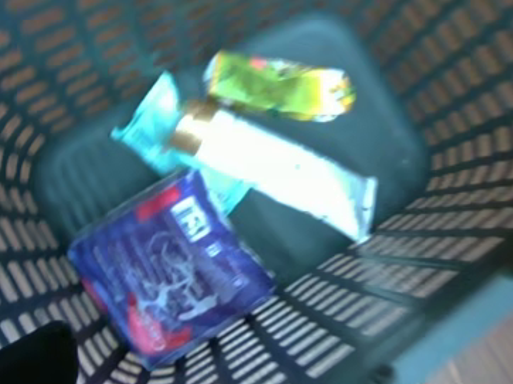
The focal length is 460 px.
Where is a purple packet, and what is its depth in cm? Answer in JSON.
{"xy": [173, 277], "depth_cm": 36.2}
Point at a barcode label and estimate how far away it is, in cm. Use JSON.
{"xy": [190, 217], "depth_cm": 37.0}
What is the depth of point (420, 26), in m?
0.40
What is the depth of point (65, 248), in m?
0.41
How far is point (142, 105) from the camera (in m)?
0.42
